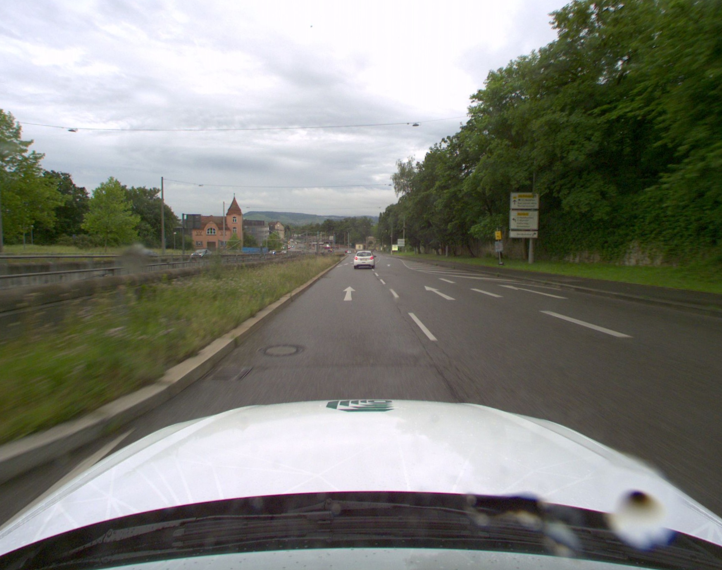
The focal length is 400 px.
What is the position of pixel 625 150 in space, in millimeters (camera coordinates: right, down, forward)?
(21272, -10712, 31845)

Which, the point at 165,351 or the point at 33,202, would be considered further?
the point at 33,202

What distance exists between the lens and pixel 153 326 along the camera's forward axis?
575 centimetres

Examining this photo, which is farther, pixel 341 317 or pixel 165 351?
pixel 341 317

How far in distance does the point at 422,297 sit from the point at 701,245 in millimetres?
14309

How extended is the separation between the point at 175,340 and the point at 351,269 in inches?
979

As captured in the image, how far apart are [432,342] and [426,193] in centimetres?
5243

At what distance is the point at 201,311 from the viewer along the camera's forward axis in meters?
6.83

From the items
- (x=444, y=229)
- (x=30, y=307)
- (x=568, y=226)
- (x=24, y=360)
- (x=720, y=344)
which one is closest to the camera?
(x=24, y=360)

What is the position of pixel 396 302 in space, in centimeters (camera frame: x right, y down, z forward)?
(99, 47, 1143)

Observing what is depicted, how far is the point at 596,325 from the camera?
784 centimetres

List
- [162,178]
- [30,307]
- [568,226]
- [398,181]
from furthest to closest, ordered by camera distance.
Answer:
[398,181]
[162,178]
[568,226]
[30,307]

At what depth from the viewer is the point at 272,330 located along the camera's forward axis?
763 centimetres

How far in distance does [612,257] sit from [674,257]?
4.58 m

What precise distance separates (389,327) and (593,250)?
23362mm

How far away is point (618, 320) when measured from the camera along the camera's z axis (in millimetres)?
8267

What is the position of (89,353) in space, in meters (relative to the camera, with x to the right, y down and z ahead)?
(-2.85, 0.70, 4.24)

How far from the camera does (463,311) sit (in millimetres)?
9736

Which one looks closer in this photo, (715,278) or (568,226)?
(715,278)

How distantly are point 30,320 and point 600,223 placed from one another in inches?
1080

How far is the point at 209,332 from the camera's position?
6.27m

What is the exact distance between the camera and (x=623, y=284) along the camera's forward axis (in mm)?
14575

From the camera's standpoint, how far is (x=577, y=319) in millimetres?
8468
